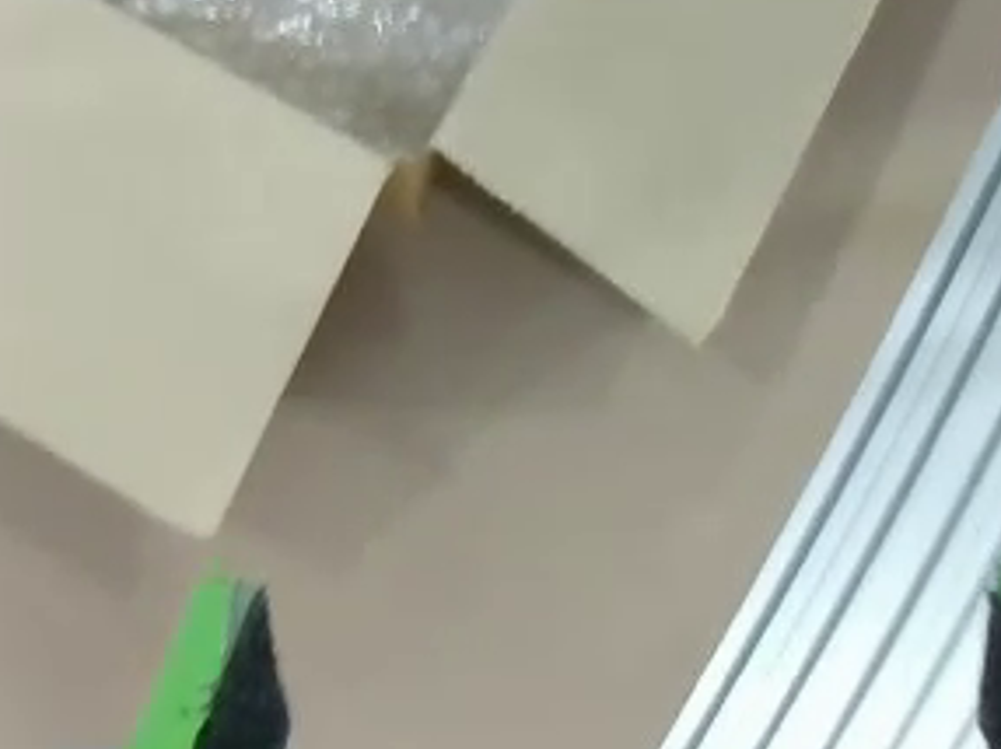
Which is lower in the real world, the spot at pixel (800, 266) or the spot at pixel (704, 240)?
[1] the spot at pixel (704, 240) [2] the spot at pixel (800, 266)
2
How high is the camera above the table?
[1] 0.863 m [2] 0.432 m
2
